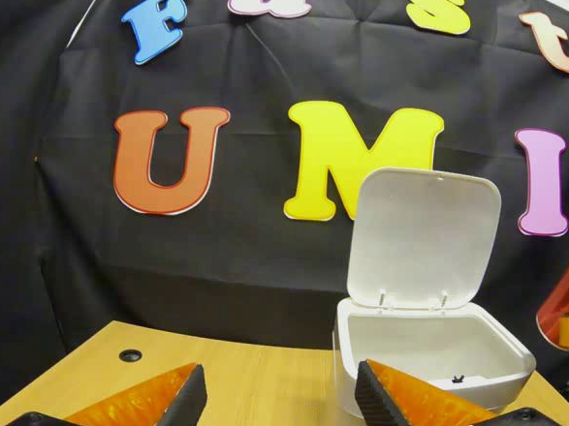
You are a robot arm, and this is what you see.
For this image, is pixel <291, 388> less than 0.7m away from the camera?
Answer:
Yes
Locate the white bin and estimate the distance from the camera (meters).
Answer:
<434, 355>, 0.35m
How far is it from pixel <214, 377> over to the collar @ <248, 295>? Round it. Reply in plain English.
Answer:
This photo doesn't show any collar.
